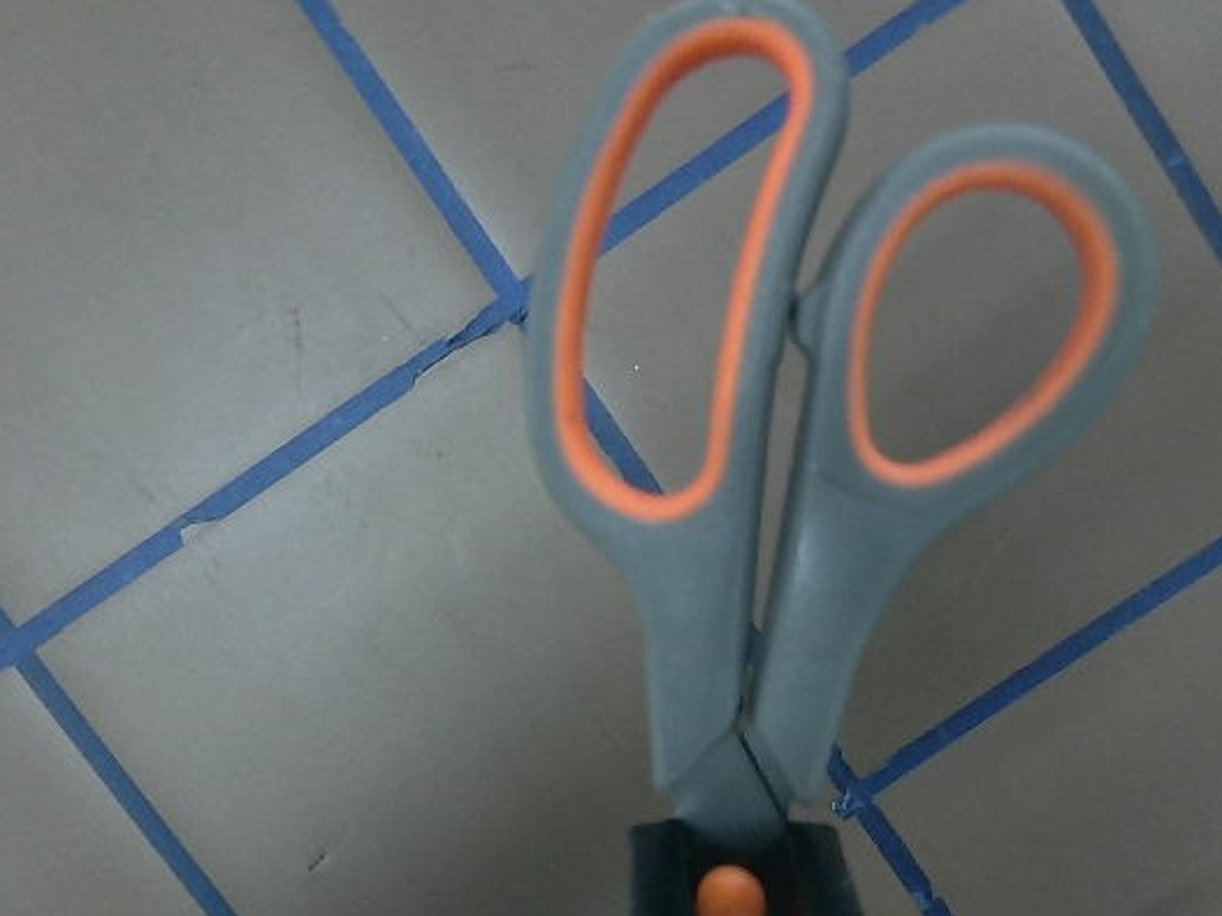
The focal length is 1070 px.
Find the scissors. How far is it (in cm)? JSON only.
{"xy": [743, 729], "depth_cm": 15.0}
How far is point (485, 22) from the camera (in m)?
0.40
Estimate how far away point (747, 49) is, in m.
0.14
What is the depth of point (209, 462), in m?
0.41
